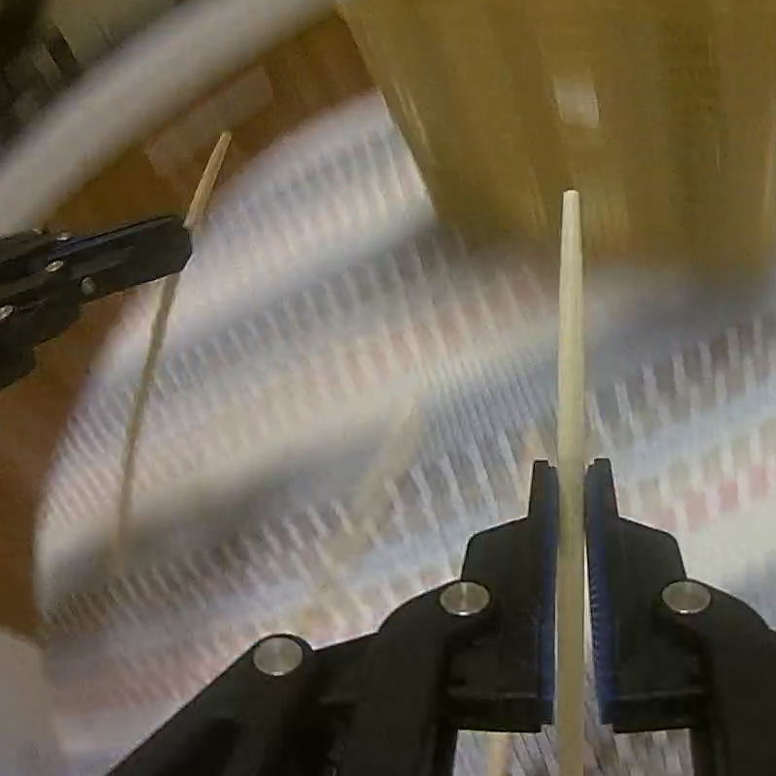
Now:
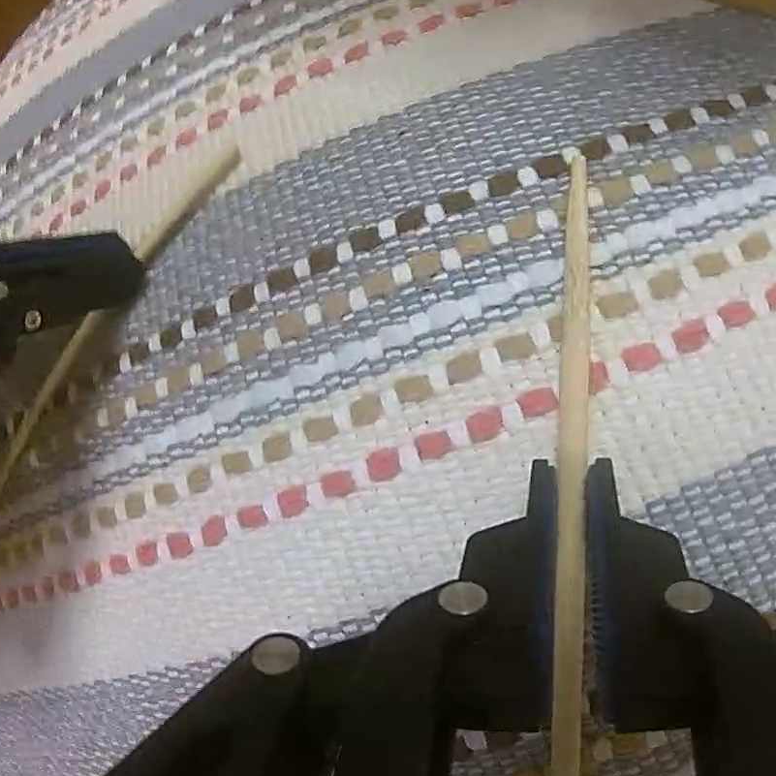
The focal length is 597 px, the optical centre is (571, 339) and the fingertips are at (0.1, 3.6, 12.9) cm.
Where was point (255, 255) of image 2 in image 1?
[353, 479]
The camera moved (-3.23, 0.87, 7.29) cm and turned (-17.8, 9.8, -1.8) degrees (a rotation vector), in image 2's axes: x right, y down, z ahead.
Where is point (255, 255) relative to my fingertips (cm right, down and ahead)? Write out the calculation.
Same point in image 1: (353, 479)
Lens distortion: too large to triangulate
Estimated depth ≈ 14.9 cm
Right of the camera ≈ -8.8 cm
Down from the camera ≈ -2.3 cm
Offset = (right, down, depth) - fingertips = (-8.8, -2.3, 14.9) - (0.1, 3.6, 12.9) = (-8.9, -5.9, 2.0) cm
Would closing now pinch that exact spot? no
